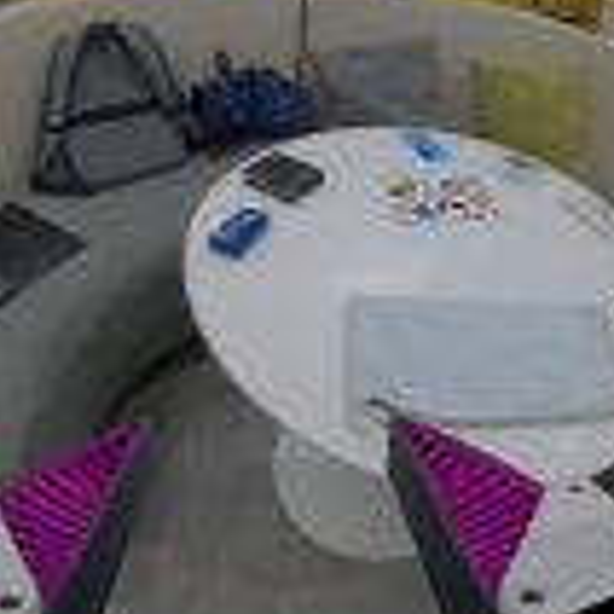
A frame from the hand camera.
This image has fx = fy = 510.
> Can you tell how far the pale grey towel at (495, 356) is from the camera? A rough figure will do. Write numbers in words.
fifty-nine centimetres
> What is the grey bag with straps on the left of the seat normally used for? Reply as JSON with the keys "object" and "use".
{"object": "backpack", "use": "carrying belongings on your back"}
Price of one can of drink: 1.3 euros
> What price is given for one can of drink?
1.3 euros
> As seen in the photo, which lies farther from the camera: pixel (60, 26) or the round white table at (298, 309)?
pixel (60, 26)
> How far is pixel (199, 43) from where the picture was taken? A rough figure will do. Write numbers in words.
one hundred thirty-seven centimetres
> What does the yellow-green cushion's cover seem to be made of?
Fabric
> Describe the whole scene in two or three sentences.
A white table stands in front of a curved, padded bench, with a folded cloth and several small items on top. Bags and cushions rest along the bench. Two gripper fingers with magenta ridged pads show at the bottom of the view.
